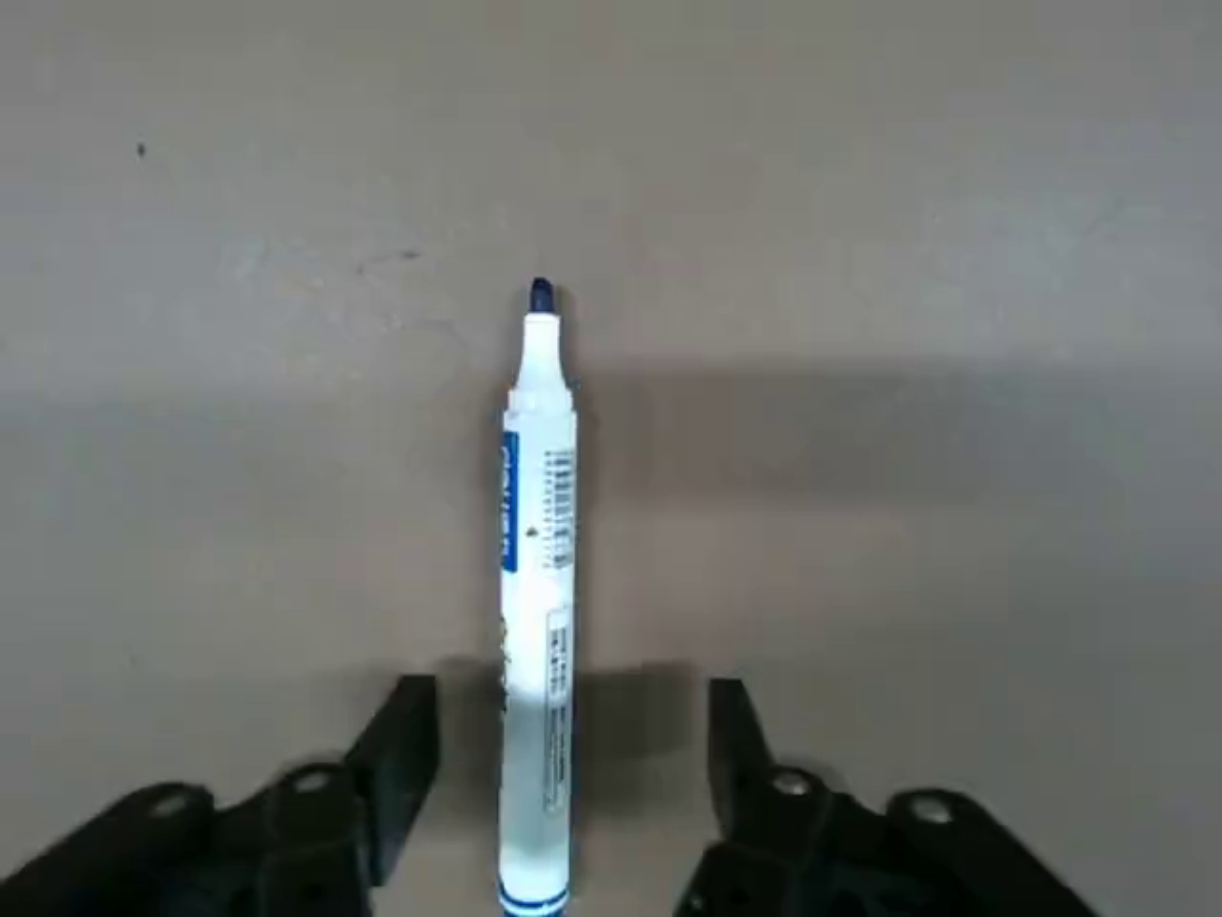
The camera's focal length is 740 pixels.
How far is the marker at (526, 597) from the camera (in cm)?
13.5
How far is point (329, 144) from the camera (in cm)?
14.8
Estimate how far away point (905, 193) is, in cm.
15.1
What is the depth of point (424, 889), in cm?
16.6
